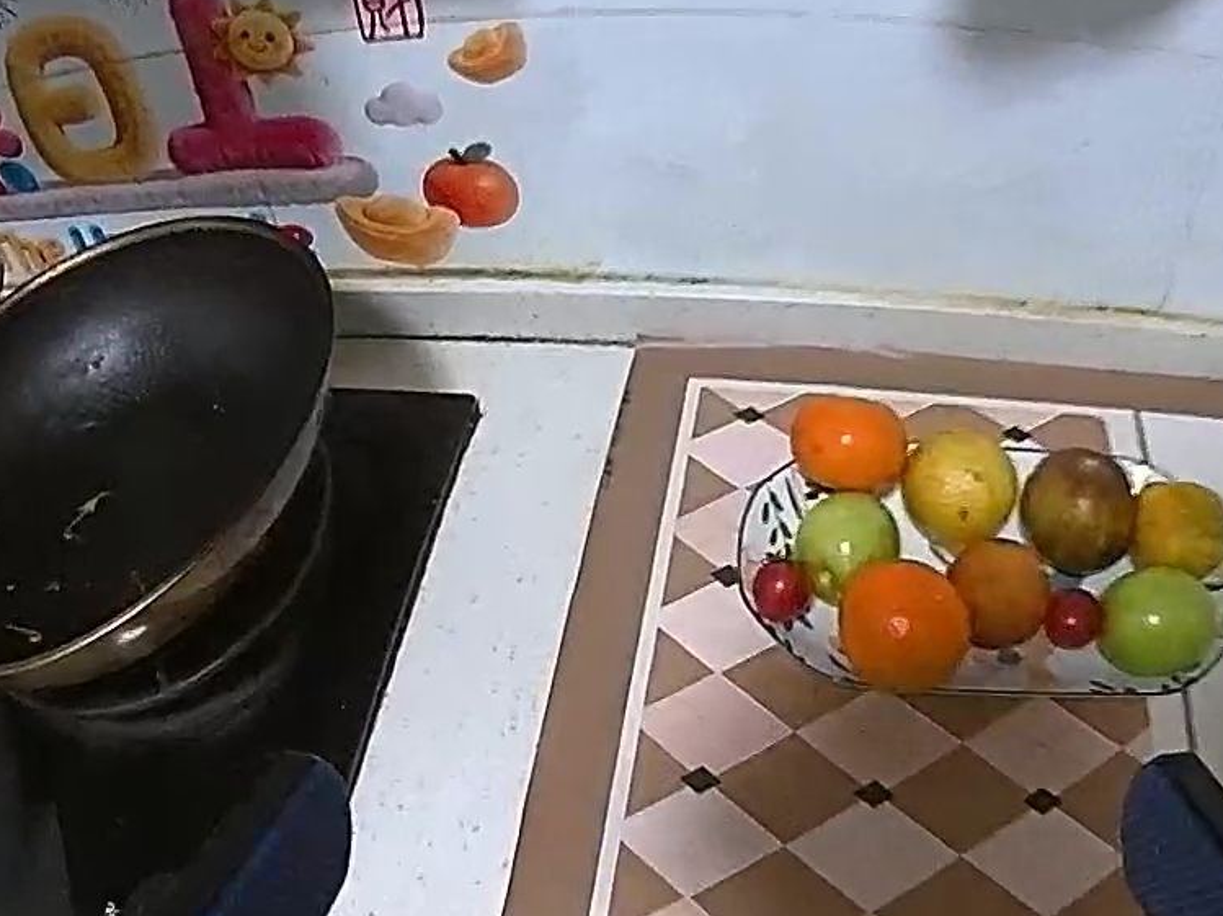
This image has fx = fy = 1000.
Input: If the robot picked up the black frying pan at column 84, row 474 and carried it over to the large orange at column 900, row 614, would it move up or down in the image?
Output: Down.
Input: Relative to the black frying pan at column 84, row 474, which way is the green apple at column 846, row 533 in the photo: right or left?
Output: Right.
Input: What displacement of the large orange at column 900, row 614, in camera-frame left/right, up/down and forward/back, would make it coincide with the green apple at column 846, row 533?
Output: 1.9 cm left, 3.3 cm up, 4.7 cm forward.
